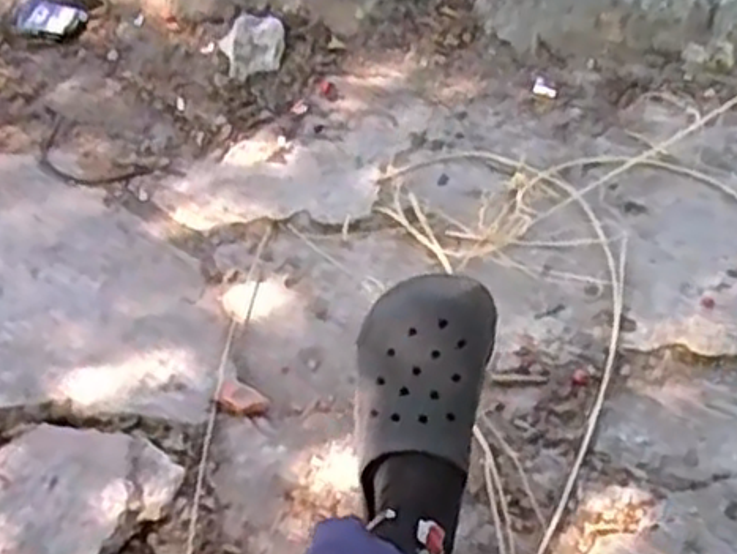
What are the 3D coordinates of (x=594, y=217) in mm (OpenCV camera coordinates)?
(279, -74, 1316)

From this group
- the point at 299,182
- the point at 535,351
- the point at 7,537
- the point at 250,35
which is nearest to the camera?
the point at 7,537

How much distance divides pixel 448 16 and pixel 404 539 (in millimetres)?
1008

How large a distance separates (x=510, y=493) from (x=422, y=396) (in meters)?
0.196

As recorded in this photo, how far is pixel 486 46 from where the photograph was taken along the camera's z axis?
5.178 ft

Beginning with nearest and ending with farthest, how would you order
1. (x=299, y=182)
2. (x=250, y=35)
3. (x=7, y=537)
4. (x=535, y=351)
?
1. (x=7, y=537)
2. (x=535, y=351)
3. (x=299, y=182)
4. (x=250, y=35)

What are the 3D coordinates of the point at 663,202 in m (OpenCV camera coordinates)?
(0.367, -0.092, 1.328)

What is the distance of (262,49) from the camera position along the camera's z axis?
1.581m

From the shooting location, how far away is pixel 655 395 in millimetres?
1128

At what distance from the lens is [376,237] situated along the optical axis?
1335 millimetres

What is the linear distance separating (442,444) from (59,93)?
998 mm

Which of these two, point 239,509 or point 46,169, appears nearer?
point 239,509

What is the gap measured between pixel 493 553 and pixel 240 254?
20.79 inches

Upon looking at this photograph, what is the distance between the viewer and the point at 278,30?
1612 millimetres

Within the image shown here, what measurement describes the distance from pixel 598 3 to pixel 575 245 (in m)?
0.449

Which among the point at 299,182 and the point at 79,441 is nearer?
the point at 79,441

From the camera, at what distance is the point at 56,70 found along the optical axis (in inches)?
66.17

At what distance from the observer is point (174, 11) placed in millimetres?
1730

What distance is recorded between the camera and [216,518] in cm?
105.6

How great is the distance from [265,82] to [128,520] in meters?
0.756

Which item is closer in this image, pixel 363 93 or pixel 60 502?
pixel 60 502

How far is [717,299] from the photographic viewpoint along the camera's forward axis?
1220 millimetres

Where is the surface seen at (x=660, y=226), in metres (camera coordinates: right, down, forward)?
(0.357, -0.062, 1.304)
